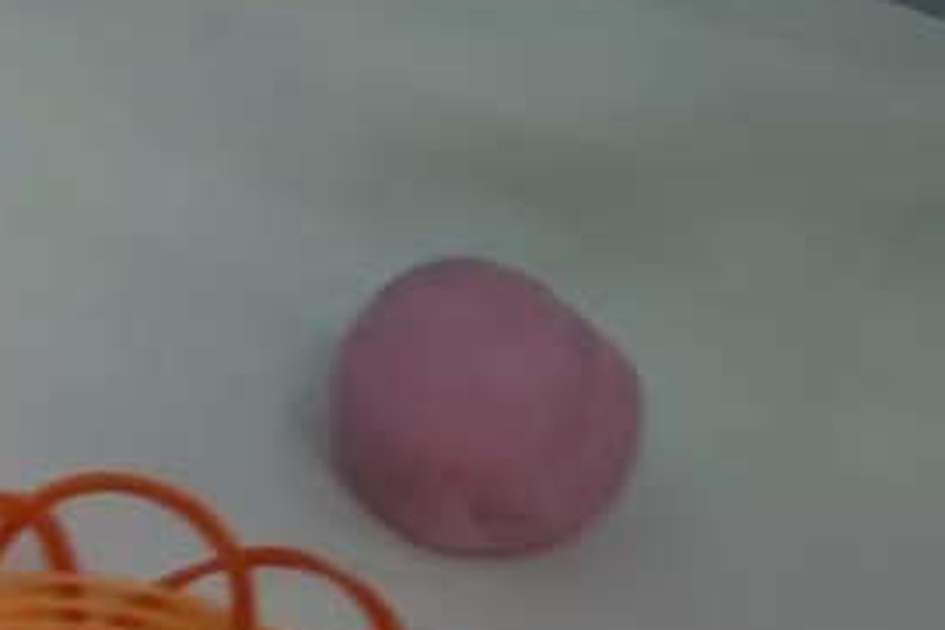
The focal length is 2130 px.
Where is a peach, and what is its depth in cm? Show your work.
Pixel: (484, 404)
Endpoints: (357, 318), (603, 515)
Size in the image = sqrt((603 - 357)^2 + (515 - 318)^2) = 315 px
Physical size ≈ 6.2 cm
Depth = focal length * physical size / size in the image = 2130 * 6.2 / 315 = 41.9 cm
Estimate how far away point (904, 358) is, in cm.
53.5
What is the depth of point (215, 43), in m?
0.61
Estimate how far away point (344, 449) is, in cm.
42.9
